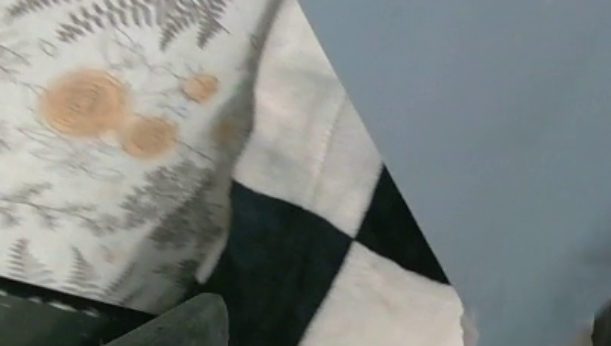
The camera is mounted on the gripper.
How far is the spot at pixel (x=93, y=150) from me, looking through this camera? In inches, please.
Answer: 14.2 in.
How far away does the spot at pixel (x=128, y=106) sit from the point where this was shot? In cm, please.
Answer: 35.2 cm.
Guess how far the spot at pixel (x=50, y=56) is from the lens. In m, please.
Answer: 0.315 m.
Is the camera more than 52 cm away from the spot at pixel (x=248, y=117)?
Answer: No.
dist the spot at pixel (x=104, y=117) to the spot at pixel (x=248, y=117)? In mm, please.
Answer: 81 mm.
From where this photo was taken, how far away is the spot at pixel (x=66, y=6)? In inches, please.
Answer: 11.9 in.
